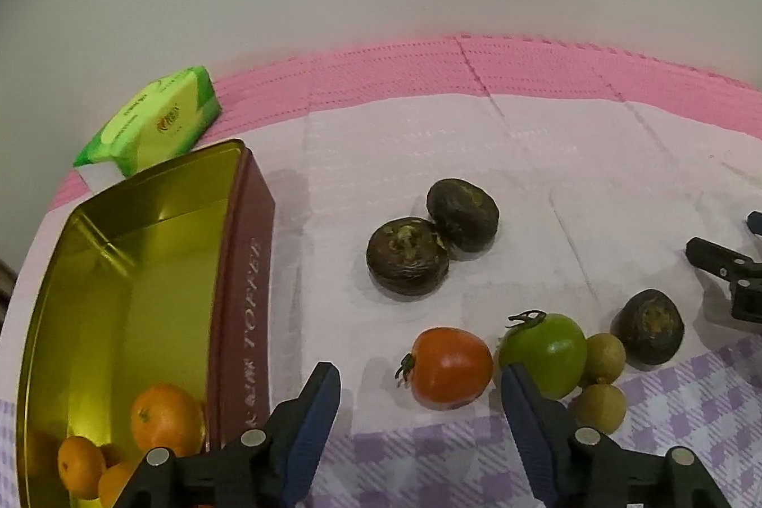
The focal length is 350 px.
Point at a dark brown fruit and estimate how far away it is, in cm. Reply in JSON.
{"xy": [651, 327], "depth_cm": 13.6}
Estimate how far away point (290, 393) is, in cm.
14.7
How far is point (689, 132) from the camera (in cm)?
25.3
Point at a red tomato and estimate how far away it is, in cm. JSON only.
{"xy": [451, 368], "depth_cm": 12.7}
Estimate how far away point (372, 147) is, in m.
0.230
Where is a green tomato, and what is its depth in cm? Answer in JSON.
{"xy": [545, 362], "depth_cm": 12.2}
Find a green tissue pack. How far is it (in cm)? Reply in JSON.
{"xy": [155, 121], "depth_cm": 20.0}
